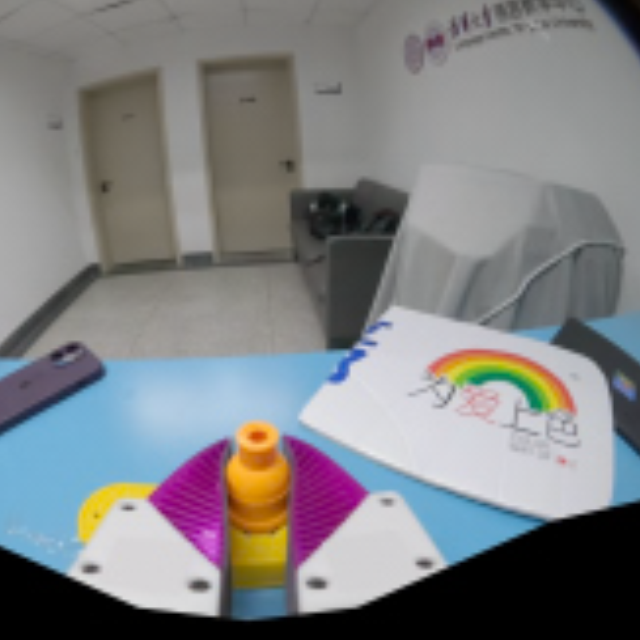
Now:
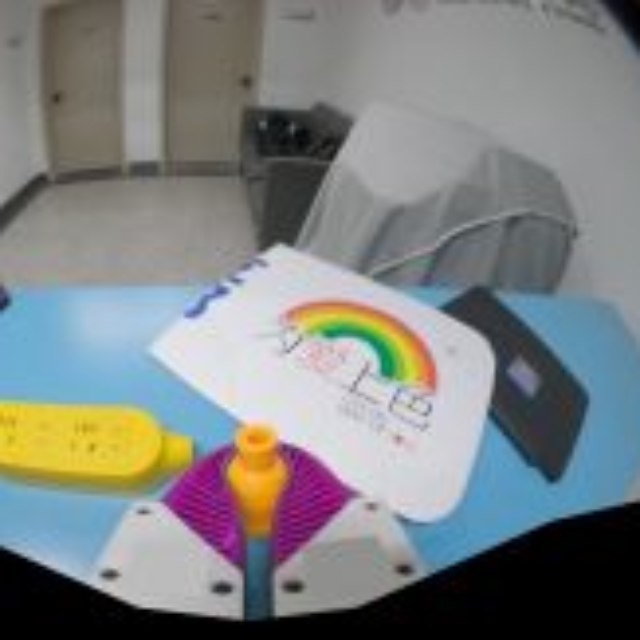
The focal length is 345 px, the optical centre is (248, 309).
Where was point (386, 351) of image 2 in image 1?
[528, 387]
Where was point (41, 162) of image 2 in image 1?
[92, 253]
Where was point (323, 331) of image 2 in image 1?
[470, 379]
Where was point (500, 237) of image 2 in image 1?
[569, 272]
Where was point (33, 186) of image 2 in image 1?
[86, 276]
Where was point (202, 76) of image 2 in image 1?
[246, 163]
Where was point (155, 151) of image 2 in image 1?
[207, 241]
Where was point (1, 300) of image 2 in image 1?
[95, 370]
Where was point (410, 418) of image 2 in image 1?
[565, 440]
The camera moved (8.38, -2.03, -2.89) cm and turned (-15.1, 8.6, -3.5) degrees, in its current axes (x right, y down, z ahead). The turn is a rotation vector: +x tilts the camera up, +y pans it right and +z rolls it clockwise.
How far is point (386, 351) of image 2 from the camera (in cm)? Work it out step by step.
Match in image 1: (528, 387)
Lens distortion: too large to triangulate
Depth ≈ 30.0 cm
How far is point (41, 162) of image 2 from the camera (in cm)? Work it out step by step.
Match in image 1: (92, 253)
Lens distortion: too large to triangulate
Depth ≈ 280.1 cm
